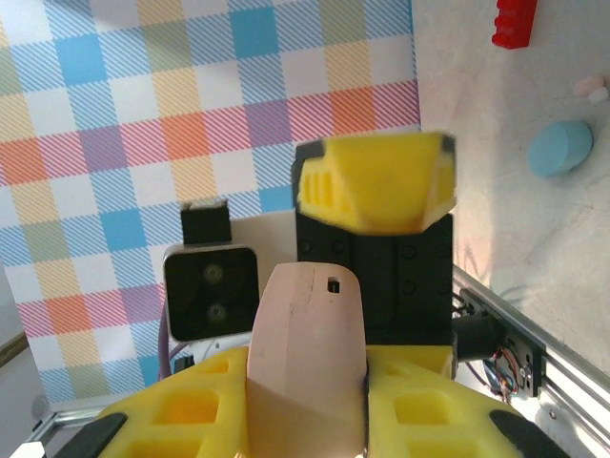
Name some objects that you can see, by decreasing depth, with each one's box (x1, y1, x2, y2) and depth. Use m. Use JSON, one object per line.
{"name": "checkered cloth", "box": [0, 0, 418, 405], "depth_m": 0.763}
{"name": "red toy brick", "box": [492, 0, 538, 50], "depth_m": 0.362}
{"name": "blue cylinder", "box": [528, 121, 593, 177], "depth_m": 0.313}
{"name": "pink round object", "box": [574, 75, 604, 97], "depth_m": 0.299}

